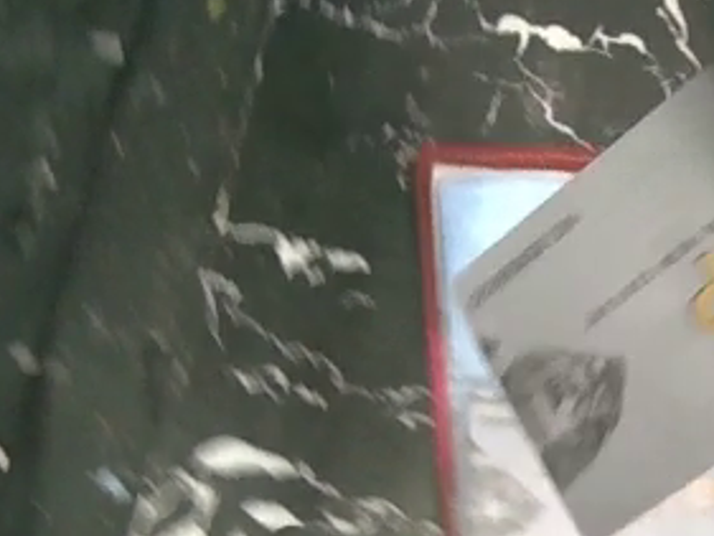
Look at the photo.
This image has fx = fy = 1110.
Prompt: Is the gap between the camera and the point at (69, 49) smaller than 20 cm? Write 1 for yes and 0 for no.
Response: 0

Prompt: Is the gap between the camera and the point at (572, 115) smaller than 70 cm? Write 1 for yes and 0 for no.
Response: 1

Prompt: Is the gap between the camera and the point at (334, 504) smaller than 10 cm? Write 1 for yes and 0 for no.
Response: 0

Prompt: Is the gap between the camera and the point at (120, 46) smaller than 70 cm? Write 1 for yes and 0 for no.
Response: 1

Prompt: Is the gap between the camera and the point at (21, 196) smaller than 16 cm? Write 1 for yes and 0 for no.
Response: 0

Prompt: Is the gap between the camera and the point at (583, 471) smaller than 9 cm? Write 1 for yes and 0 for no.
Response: 0

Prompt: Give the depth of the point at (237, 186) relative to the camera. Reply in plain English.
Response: The camera is separated from the point at (237, 186) by 35.4 cm.

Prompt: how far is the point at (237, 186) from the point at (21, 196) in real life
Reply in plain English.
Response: Measured point to point, the point at (21, 196) and the point at (237, 186) are 5.8 cm apart.

